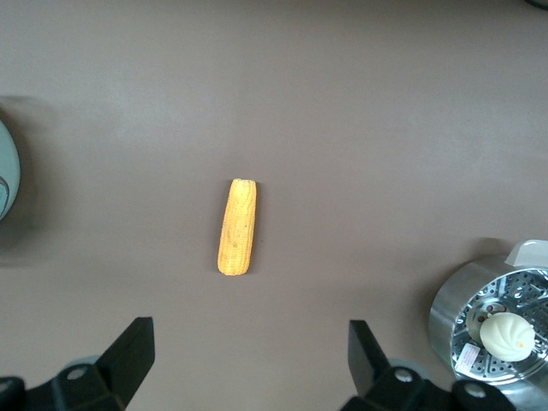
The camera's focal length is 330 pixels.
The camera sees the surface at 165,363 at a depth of 0.585 m.
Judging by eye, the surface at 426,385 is 0.103 m from the camera.
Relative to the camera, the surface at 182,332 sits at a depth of 0.578 m.
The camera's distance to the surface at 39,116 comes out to 0.538 m.
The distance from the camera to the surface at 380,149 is 0.541 m.
